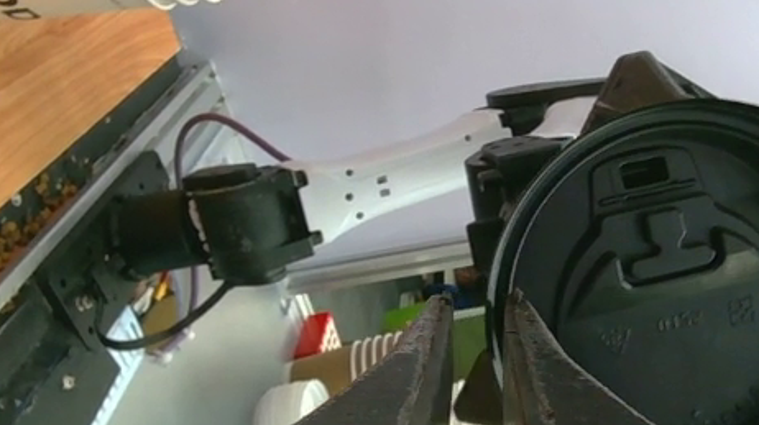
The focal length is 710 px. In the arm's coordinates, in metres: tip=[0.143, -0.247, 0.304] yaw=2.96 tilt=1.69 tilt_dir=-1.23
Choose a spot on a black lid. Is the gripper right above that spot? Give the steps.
Black lid: at (695, 250)
Where the gripper would land: left of the image
Error right in the image ~ 0.006 m
Error up in the image ~ 0.017 m
Image right, in the arm's axes = (cos(yaw), sin(yaw)) = (cos(2.96), sin(2.96)) = (-0.984, 0.181)
Image up, in the arm's axes = (-sin(yaw), cos(yaw)) = (-0.181, -0.984)
Move = error right * image right + error up * image up = 0.006 * (-0.984, 0.181) + 0.017 * (-0.181, -0.984) = (-0.009, -0.016) m
Target = tip + move = (0.143, -0.247) + (-0.009, -0.016) = (0.134, -0.263) m
Distance to move = sqrt((-0.009)**2 + (-0.016)**2) = 0.018 m
Lined up (within 0.02 m)? 0.018 < 0.02, so yes
